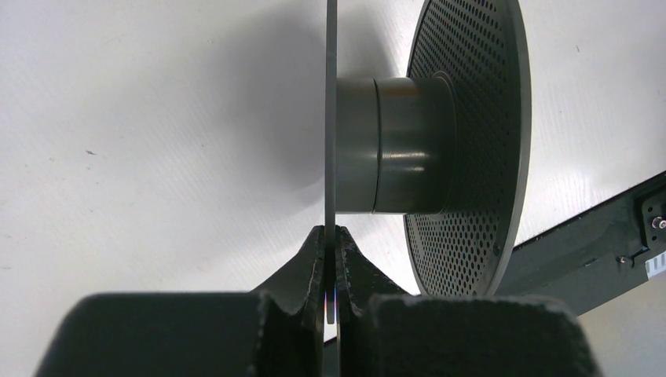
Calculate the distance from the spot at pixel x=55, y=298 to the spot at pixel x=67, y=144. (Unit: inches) 5.9 inches
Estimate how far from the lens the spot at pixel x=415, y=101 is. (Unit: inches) 6.7 inches
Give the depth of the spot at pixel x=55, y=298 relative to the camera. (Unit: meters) 0.318 meters
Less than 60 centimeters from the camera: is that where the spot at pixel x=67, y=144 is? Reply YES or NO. YES
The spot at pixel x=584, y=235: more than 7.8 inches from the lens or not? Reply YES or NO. YES
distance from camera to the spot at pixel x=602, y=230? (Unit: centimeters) 38.8 centimeters
